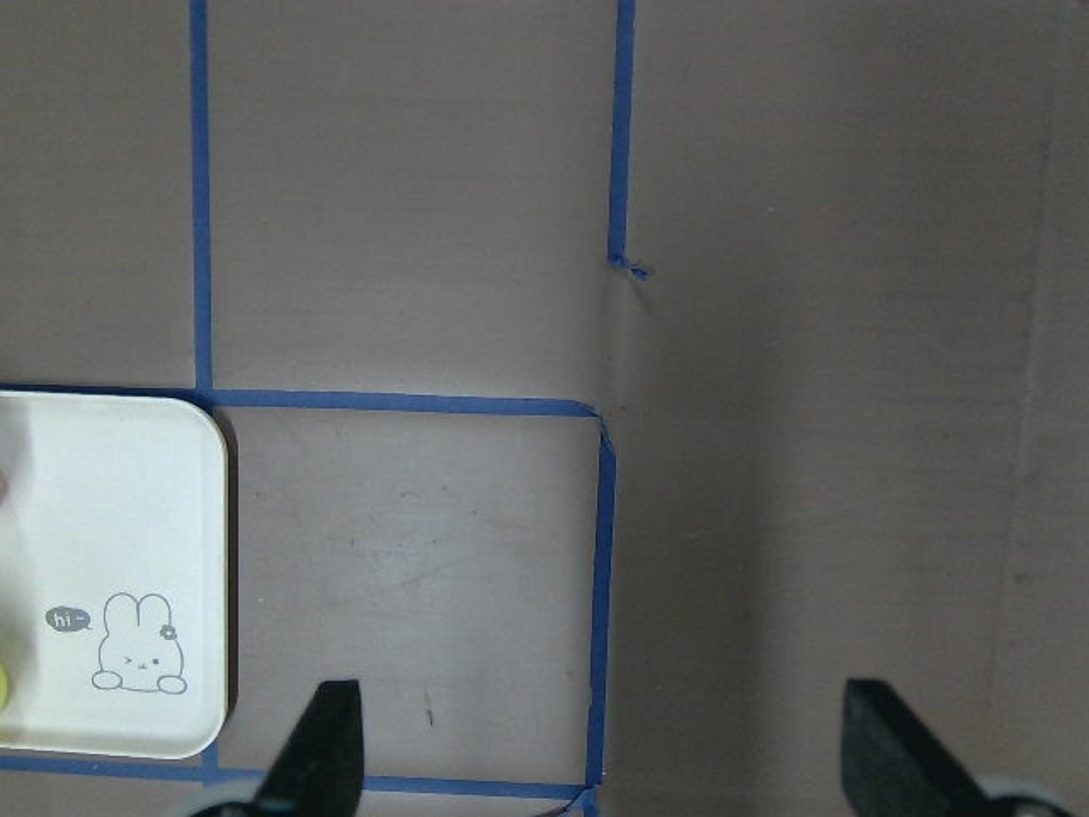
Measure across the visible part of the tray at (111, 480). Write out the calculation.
Actual span ≈ 22.6 cm
Edges: (113, 397), (113, 754)
Span in pixels = 754 − 397 = 357 px
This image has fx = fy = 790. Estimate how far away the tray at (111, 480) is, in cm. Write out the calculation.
Depth = focal length × actual span ÷ span in pixels = 790 × 22.6 ÷ 357 = 50.0 cm
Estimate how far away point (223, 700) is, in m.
0.482
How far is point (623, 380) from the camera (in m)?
0.461
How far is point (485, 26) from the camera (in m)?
0.440
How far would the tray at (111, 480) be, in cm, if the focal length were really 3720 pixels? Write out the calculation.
Depth = focal length × actual span ÷ span in pixels = 3720 × 22.6 ÷ 357 = 235.5 cm
